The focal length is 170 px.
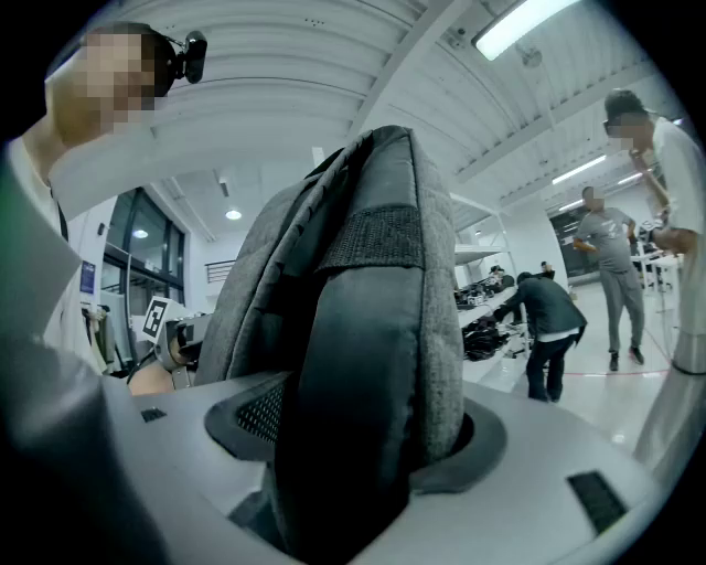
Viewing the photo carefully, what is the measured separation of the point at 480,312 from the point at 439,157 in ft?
6.467

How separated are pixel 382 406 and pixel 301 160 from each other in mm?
2141

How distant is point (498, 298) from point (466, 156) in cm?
195.0

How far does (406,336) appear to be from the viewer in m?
0.064

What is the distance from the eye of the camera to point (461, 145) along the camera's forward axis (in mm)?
1422

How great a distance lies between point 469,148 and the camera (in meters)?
1.462

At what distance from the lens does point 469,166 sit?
176.9 cm

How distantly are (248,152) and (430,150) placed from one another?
197.3 centimetres

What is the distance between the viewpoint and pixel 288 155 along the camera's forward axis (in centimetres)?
141.6

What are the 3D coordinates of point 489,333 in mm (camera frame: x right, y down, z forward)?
(967, 345, 978)

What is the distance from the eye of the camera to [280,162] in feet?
4.878

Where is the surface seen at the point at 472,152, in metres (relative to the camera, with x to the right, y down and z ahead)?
(1.522, -1.707, 1.528)

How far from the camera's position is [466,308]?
0.901 metres

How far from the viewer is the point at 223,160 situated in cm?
115.9

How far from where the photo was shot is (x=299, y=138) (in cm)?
125.0

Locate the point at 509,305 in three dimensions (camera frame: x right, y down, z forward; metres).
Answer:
(1.293, 0.162, 1.090)
